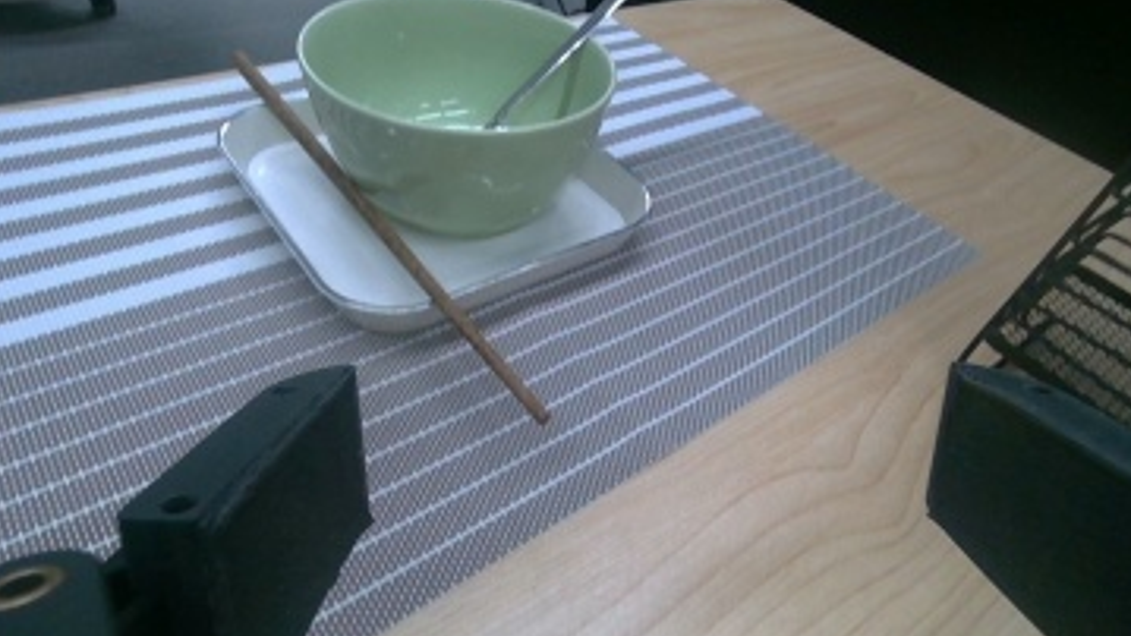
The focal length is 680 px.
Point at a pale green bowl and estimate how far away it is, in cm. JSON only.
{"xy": [417, 55], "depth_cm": 30.3}
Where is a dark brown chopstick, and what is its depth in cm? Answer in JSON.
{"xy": [376, 218], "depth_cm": 25.6}
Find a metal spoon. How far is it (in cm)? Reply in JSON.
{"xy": [571, 45], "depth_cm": 29.2}
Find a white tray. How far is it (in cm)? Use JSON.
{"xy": [357, 272], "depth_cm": 26.5}
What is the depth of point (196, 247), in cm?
26.5
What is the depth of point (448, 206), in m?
0.260
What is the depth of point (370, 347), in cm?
24.4
